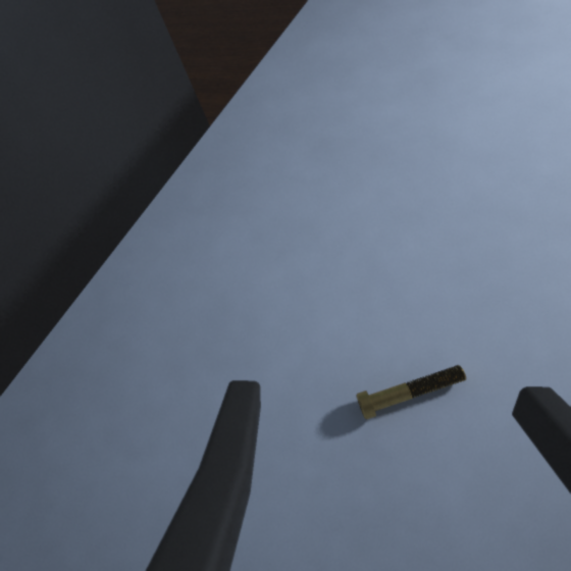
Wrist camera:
Let me check the distance from the point at (156, 439) to the bolt at pixel (408, 391). [centimetres] Leave out the unit. 13.1
Let me check the distance from the point at (55, 205) to the point at (168, 69). [centimetres] Leave out the unit. 30.8
Let me check the distance from the point at (490, 382) to the point at (74, 348). [centimetres] Leave out the unit. 24.2
Let me check the distance from the point at (51, 126) to the point at (66, 22). [centimetres] Leave out the unit. 13.1
Which of these two is further from the camera: the bolt at pixel (408, 391), the point at (51, 126)? point at (51, 126)
If I'm looking through this camera, how far away is the point at (168, 69)? [centimetres] Leave out the unit. 61.7
Depth estimate for the point at (156, 439), please. [centimetres] Leave out the unit. 18.9
What's the distance to the point at (74, 348) from the camera position? [centimetres] Leave out the unit. 23.3
